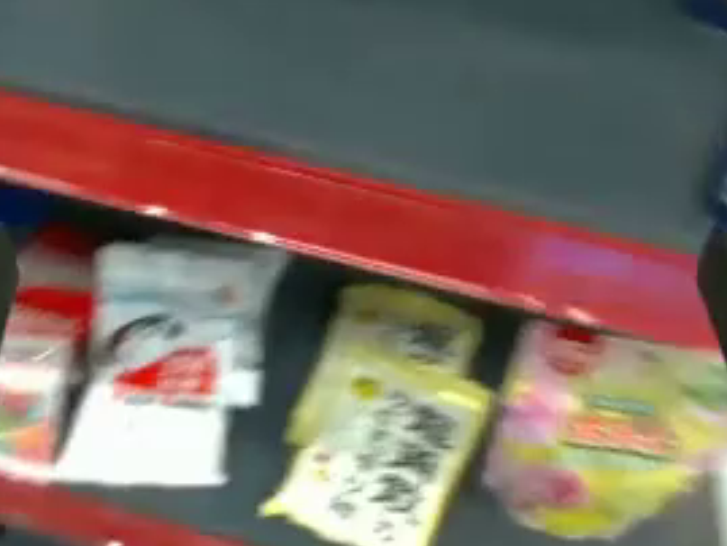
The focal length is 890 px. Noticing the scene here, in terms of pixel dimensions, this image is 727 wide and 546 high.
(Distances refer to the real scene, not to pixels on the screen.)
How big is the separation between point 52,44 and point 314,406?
432mm

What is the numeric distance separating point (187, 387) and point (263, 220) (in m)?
0.391

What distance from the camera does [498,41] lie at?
1.551 feet

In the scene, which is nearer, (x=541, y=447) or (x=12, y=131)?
(x=12, y=131)

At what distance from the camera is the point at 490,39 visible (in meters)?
0.474

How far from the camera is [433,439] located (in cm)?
77.3

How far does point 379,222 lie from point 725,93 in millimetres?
197

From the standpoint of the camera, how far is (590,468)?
0.688 meters

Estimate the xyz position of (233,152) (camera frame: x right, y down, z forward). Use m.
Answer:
(-0.057, -0.052, 0.390)

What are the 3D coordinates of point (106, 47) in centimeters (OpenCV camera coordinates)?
(-12.6, -11.1, 43.2)

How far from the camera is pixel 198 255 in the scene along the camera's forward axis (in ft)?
2.688

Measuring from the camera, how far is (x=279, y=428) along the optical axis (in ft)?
2.548

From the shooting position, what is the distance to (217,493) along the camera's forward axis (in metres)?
0.730

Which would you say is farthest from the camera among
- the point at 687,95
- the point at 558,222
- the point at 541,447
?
the point at 541,447

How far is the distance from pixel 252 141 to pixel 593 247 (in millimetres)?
152

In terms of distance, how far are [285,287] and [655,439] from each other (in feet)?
1.219

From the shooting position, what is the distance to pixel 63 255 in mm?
859

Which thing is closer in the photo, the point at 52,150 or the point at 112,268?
the point at 52,150

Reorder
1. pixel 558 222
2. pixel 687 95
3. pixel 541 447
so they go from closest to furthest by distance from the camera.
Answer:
pixel 558 222, pixel 687 95, pixel 541 447

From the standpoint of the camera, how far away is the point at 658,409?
2.119 ft

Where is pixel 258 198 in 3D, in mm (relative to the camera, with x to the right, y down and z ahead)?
(-46, -32, 394)

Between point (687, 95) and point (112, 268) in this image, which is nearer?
point (687, 95)

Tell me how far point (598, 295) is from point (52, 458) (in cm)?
51.4
